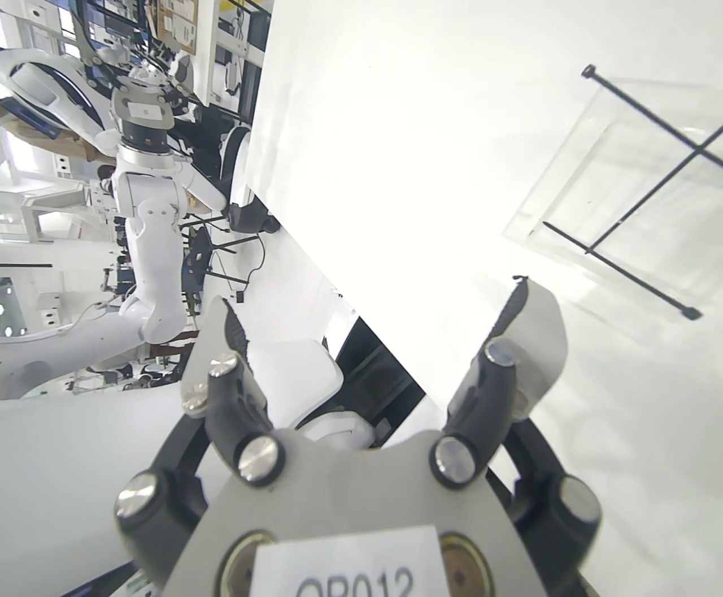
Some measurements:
the depth at pixel (284, 51)?
46.9 cm.
Compute the depth of pixel (569, 168) in camera coordinates.
18.0 cm.
Report the depth value at pixel (388, 192).
30.0 cm.
What's the straight distance from pixel (655, 484) over to pixel (653, 70)?
24.9 cm.
How far is pixel (347, 119) from me, looking through this camera?
34.9 cm.
